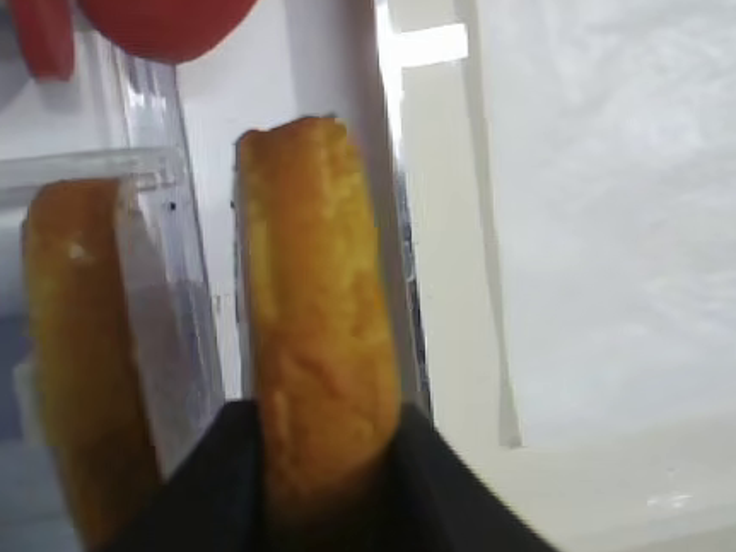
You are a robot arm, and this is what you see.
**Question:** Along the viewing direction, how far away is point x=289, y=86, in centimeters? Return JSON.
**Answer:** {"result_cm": 24.0}

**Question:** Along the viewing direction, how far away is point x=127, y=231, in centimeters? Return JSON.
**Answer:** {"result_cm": 15.7}

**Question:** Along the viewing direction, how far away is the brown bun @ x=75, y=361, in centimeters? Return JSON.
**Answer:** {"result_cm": 14.2}

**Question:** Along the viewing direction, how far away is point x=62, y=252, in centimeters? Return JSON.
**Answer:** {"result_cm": 14.4}

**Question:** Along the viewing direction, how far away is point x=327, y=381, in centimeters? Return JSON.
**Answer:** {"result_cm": 10.1}

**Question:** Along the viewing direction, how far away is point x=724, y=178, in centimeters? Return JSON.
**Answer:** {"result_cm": 26.8}

